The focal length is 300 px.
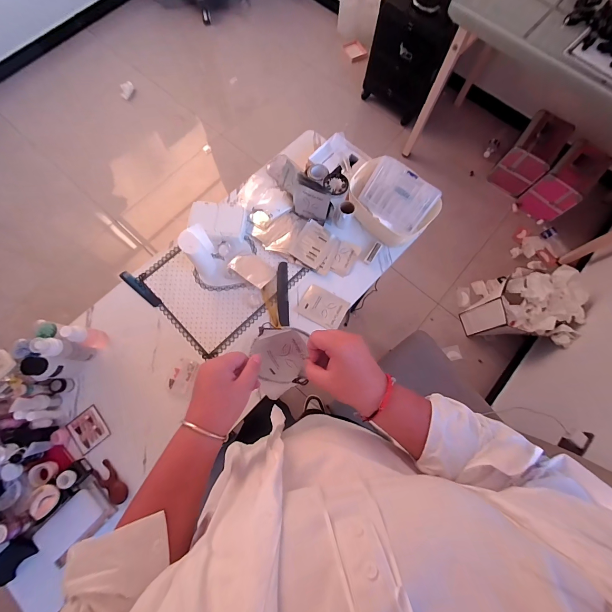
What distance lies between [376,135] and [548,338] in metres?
1.402

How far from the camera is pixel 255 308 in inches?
28.06

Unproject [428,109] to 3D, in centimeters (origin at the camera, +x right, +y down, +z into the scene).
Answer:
(60.2, -96.1, 144.6)

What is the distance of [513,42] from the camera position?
103.1cm

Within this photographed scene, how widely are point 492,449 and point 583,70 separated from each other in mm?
1331

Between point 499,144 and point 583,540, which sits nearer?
point 583,540

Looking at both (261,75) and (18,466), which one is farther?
(261,75)

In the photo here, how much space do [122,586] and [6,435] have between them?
1.723 ft

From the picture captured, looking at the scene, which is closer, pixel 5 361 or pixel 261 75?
pixel 5 361

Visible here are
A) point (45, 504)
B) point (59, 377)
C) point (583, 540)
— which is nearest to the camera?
point (583, 540)

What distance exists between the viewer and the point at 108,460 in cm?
61.9

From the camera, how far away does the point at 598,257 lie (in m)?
1.482

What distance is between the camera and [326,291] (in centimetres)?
72.4

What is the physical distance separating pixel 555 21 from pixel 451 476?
1.885m

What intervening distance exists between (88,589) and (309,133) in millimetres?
962

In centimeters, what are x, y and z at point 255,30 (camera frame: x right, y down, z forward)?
(-36.5, -197.7, 212.1)

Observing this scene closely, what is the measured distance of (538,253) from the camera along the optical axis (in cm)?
156.5

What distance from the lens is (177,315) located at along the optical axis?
708 millimetres

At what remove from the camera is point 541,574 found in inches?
8.06

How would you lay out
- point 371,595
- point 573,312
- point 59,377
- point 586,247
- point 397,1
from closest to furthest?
point 371,595 < point 59,377 < point 573,312 < point 397,1 < point 586,247

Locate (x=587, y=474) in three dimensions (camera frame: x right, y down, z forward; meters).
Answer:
(0.326, 0.195, 0.342)

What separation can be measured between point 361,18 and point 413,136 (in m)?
0.960

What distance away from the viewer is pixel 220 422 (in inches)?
14.44
